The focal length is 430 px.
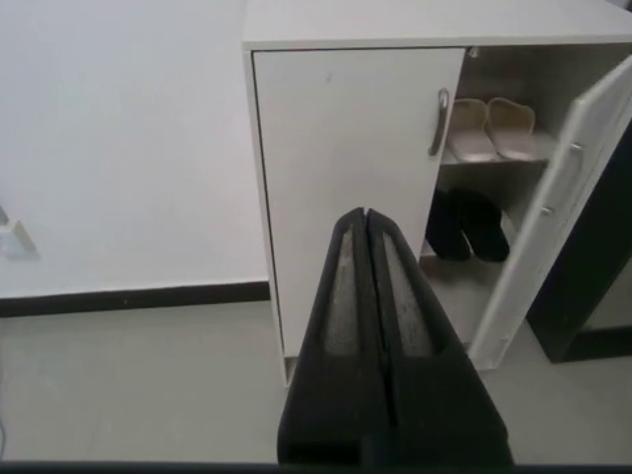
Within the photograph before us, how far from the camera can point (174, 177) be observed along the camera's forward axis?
90.3cm

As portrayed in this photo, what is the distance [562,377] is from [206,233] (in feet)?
3.06

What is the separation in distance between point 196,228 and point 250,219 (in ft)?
0.41

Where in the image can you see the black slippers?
[466, 225]

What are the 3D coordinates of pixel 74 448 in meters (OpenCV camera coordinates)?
(-0.512, 0.449, 0.921)

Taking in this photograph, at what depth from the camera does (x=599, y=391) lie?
101.1 centimetres

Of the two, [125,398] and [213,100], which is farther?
[125,398]

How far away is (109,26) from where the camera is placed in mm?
707

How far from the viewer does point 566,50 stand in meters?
0.70

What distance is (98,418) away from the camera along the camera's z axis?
0.96 metres

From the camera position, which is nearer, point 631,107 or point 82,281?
point 631,107

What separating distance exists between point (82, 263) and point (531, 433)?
3.641 ft

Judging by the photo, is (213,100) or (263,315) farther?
(263,315)

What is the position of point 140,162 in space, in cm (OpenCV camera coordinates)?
(-35.0, -14.9, 87.3)

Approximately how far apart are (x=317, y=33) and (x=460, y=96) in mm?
469

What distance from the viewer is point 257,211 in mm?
974

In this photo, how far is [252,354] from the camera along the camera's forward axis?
1.07m

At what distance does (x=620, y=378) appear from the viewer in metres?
1.03
